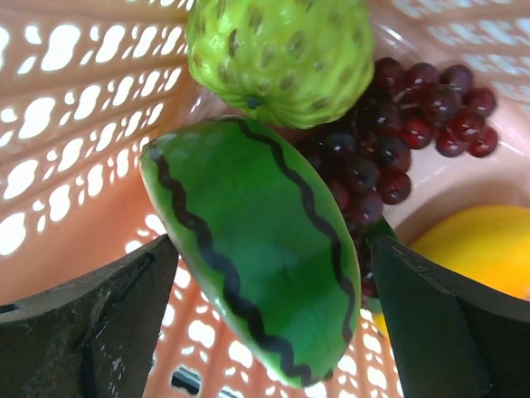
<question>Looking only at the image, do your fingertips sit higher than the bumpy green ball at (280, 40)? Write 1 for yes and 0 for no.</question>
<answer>0</answer>
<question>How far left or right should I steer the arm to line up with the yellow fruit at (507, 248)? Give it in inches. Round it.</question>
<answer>5 inches right</answer>
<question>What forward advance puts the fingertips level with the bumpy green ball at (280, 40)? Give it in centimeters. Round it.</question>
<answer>4 centimeters</answer>
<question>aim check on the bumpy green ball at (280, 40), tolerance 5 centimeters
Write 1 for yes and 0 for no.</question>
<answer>0</answer>
